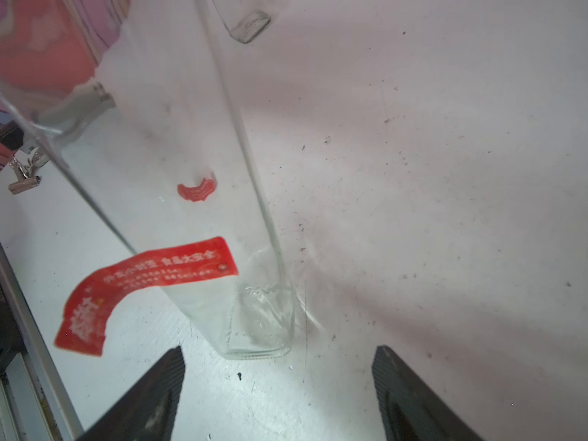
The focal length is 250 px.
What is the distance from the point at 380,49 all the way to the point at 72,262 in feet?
1.38

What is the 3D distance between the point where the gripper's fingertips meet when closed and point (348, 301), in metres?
0.10

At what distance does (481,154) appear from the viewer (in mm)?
194

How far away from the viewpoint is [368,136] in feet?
0.75

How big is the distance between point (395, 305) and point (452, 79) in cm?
19.0

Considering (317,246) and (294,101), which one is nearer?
(317,246)

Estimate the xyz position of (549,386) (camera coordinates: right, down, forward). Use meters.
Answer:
(0.134, 0.082, 0.139)

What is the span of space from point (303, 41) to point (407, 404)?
0.35 metres

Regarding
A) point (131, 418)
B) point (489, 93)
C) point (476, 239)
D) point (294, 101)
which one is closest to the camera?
point (131, 418)

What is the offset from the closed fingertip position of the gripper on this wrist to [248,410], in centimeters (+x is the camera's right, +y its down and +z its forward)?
(-2.7, 7.4, 7.8)

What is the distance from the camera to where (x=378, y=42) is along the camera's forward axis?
0.879ft

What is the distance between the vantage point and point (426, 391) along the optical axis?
72 mm

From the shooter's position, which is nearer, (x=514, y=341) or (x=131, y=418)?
(x=131, y=418)

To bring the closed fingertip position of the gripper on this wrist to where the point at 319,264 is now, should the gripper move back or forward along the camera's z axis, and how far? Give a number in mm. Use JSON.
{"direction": "forward", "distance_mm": 102}

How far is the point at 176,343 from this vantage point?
0.21m

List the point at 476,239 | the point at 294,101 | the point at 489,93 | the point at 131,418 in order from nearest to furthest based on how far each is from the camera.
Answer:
the point at 131,418, the point at 476,239, the point at 489,93, the point at 294,101

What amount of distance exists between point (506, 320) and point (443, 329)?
3.4 cm

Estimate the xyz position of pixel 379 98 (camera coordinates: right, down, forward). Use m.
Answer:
(0.080, -0.108, 0.240)

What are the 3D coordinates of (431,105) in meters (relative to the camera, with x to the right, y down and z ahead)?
(0.119, -0.093, 0.222)

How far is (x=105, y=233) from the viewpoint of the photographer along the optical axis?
0.934 feet

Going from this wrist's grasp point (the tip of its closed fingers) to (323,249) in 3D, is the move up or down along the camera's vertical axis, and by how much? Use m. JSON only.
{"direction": "up", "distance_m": 0.029}

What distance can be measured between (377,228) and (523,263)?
0.284 feet

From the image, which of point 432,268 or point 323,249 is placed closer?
point 432,268

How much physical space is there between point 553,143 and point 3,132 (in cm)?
64.1

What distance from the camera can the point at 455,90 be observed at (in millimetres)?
221

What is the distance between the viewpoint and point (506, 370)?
146 mm

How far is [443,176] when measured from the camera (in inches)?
7.71
